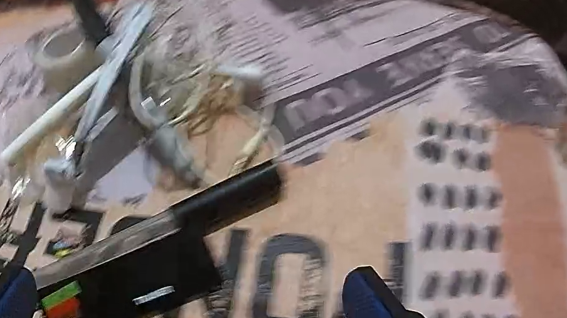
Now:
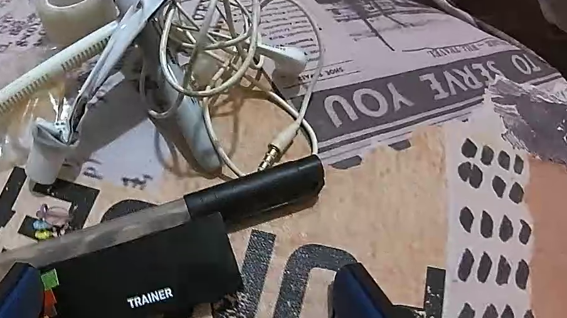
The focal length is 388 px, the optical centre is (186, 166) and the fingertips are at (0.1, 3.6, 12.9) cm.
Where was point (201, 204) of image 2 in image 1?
[183, 212]
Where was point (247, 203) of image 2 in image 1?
[222, 207]
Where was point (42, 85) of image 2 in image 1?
[48, 130]
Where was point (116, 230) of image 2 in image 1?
[119, 241]
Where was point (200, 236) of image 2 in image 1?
[187, 238]
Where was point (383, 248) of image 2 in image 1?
[346, 230]
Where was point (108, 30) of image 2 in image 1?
[94, 78]
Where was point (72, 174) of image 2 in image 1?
[82, 200]
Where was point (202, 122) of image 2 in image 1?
[175, 145]
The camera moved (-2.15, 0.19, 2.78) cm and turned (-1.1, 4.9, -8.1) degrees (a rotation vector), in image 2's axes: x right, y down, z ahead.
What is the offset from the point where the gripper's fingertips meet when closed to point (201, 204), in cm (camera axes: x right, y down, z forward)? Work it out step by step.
In image 1: (183, 212)
Lens distortion: small
With the camera's turn undone = (183, 212) rotated by (1.1, -4.9, 8.1) degrees = (144, 201)
Disparity in x = 144 - 201 = -57 px
Pixels from centre = 144 - 186 = -42 px
Depth = (focal length · move right - pixels from centre · move ahead) / disparity = (388 · (-2.15) - (-42) · 2.78) / (-57) = (-834.2 - (-116.76)) / (-57) = -717.44 / (-57) = 12.6 cm
Right of the camera = (x - centre x) · depth / focal length = (201 - 186) · 12.6 / 388 = 0.5 cm
Down from the camera = (y - centre y) · depth / focal length = (204 - 166) · 12.6 / 388 = 1.2 cm
Offset = (right, down, depth) - fingertips = (0.5, 1.2, 12.6) - (0.1, 3.6, 12.9) = (0.4, -2.4, -0.3) cm
Is that point where the fingertips would close? no
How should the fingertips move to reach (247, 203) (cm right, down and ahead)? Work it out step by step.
In image 1: (222, 207)
Lens distortion: small
With the camera's turn undone = (222, 207) rotated by (1.1, -4.9, 8.1) degrees = (183, 202)
Disparity in x = 183 - 247 = -64 px
Pixels from centre = 183 - 186 = -3 px
Depth = (focal length · move right - pixels from centre · move ahead) / disparity = (388 · (-2.15) - (-3) · 2.78) / (-64) = (-834.2 - (-8.34)) / (-64) = -825.86 / (-64) = 12.9 cm
Right of the camera = (x - centre x) · depth / focal length = (247 - 186) · 12.9 / 388 = 2.0 cm
Down from the camera = (y - centre y) · depth / focal length = (203 - 166) · 12.9 / 388 = 1.2 cm
Offset = (right, down, depth) - fingertips = (2.0, 1.2, 12.9) - (0.1, 3.6, 12.9) = (1.9, -2.4, 0.0) cm
Is that point where the fingertips would close? no
